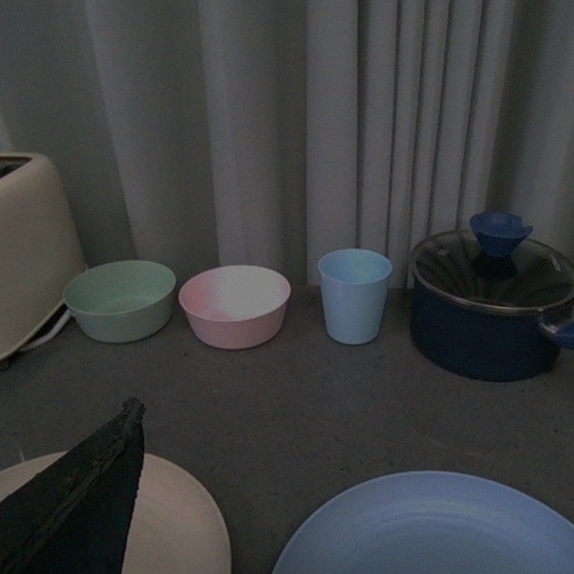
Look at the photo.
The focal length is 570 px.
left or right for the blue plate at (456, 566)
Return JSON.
{"answer": "right"}
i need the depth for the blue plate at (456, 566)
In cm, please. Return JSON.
{"answer_cm": 37.4}
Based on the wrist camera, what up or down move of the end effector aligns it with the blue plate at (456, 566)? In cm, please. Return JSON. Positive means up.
{"up_cm": -27.0}
